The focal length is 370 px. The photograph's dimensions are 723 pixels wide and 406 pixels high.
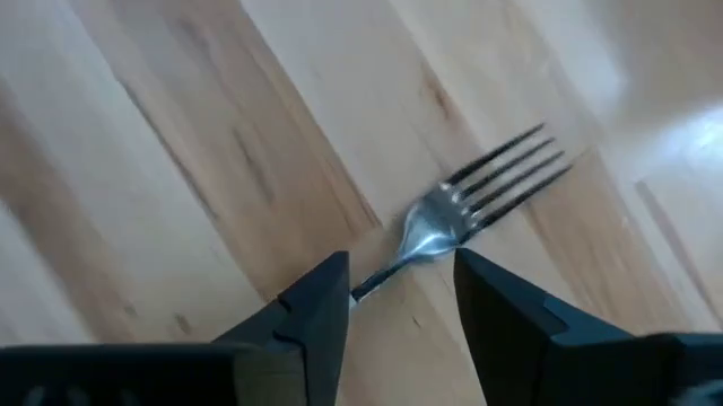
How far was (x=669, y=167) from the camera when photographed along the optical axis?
13.8 cm

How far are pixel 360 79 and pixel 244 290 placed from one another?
0.076m

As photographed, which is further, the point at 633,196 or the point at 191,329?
the point at 633,196

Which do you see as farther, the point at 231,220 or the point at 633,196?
the point at 633,196

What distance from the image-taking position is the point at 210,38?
0.372ft

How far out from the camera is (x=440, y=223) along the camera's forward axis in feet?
0.397

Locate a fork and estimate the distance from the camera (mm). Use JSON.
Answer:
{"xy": [475, 193], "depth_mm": 124}

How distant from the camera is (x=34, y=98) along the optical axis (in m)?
0.104

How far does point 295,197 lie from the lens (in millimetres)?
115

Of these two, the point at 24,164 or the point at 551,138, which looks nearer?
the point at 24,164

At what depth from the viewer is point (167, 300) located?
0.107 m

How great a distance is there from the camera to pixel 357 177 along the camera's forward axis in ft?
0.388

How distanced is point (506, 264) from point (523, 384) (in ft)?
0.203

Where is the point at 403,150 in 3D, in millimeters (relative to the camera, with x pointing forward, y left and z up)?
(121, -12, 17)

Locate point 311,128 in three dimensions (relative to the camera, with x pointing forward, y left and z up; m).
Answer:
(0.117, 0.018, 0.024)

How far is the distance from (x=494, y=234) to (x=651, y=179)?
0.220 feet

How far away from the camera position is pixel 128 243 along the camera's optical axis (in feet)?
0.347

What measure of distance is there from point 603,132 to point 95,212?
6.71 inches
